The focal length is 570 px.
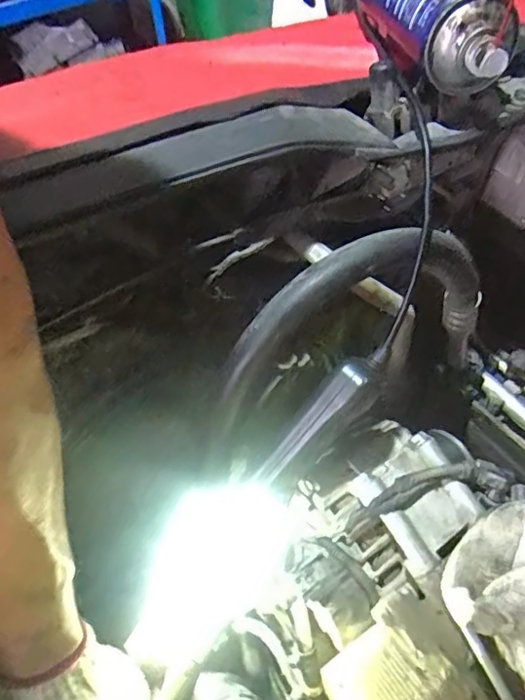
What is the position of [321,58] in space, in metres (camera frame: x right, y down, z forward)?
(0.048, -0.236, 0.448)

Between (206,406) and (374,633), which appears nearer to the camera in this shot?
(374,633)

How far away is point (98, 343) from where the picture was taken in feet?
1.272

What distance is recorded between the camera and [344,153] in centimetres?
33.8

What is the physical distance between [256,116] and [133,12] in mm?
2169

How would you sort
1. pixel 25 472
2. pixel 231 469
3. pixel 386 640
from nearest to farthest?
pixel 25 472, pixel 386 640, pixel 231 469

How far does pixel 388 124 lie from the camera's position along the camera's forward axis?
37.1 cm

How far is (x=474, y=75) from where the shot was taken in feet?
1.120

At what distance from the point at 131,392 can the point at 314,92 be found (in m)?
0.253

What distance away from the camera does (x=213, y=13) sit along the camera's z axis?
78.37 inches

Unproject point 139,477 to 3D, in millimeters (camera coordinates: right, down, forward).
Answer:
(-104, 108, 502)

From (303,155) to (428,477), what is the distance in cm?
23.6

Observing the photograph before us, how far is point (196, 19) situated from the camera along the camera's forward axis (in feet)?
6.724

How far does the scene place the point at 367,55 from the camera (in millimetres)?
434

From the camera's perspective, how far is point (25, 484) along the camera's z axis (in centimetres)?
27.8

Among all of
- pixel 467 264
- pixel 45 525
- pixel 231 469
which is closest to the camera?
pixel 45 525

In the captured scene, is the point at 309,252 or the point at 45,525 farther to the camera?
the point at 309,252

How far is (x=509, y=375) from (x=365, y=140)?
13.14 inches

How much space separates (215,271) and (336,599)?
9.75 inches

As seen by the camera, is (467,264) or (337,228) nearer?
(337,228)

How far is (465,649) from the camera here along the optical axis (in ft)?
1.207

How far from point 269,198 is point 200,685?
37.4 cm

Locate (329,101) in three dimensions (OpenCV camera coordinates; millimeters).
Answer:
(46, -169, 379)
